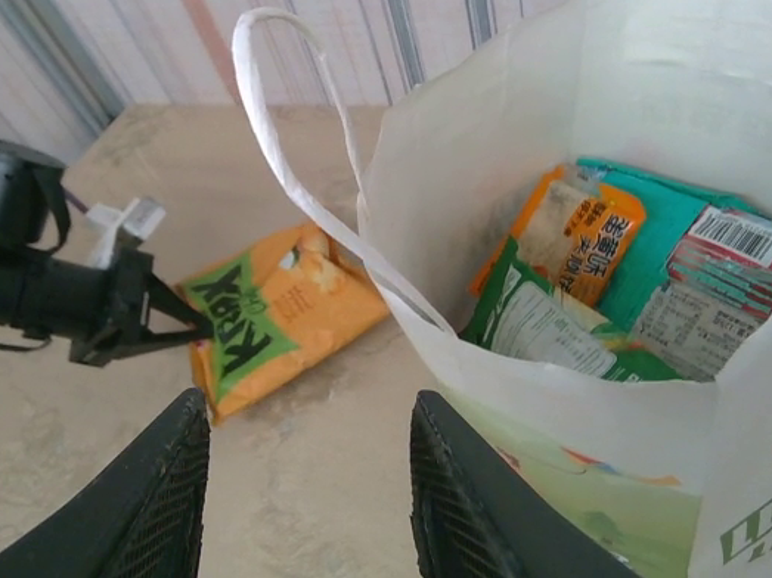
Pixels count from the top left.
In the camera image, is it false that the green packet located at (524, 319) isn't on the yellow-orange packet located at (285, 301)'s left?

no

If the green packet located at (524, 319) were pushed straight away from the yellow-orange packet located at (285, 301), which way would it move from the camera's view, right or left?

right

